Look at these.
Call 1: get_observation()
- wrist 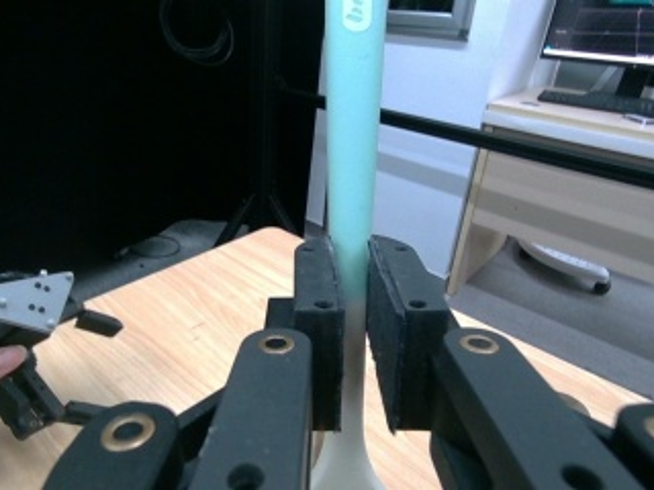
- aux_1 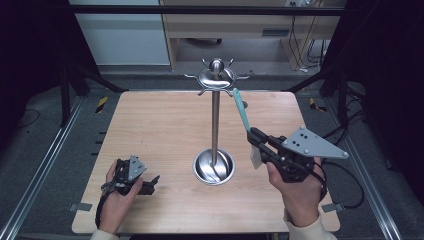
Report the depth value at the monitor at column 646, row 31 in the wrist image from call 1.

1.37 metres, roughly.

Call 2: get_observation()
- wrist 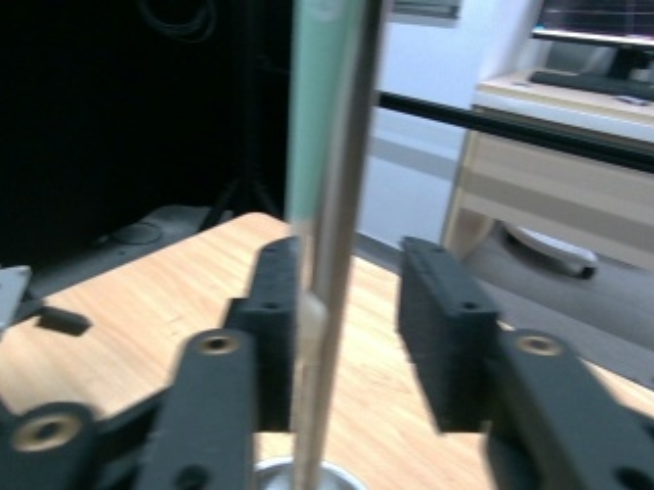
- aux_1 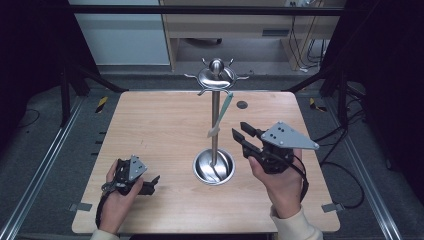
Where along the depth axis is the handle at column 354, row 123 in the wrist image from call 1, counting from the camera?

Roughly 0.09 metres.

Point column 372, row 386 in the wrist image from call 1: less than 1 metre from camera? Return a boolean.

True

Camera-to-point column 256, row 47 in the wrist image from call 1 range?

Close to 1.49 metres.

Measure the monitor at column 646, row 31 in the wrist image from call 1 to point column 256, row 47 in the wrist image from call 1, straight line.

Around 1.22 metres, point to point.

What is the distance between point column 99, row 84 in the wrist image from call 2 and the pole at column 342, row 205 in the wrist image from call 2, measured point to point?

Somewhere around 1.39 metres.

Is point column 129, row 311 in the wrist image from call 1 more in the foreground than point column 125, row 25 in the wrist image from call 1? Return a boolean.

True

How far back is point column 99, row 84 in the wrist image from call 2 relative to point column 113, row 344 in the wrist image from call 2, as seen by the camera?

Estimated 0.81 metres.

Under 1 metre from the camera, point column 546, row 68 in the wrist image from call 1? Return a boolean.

False

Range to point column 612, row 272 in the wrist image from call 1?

About 1.96 metres from the camera.

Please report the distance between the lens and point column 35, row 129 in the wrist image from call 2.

1.21 metres or so.

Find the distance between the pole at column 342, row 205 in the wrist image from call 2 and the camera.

0.18 metres, roughly.

